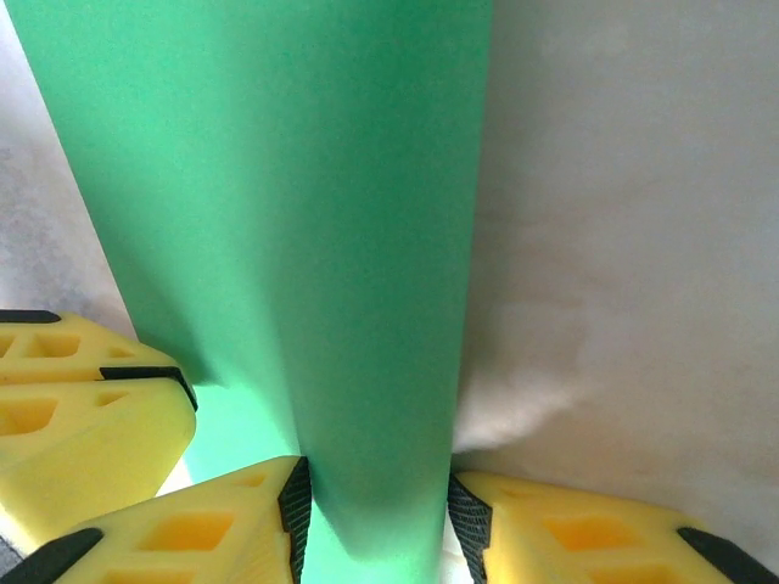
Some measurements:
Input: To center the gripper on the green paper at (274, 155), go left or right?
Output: left
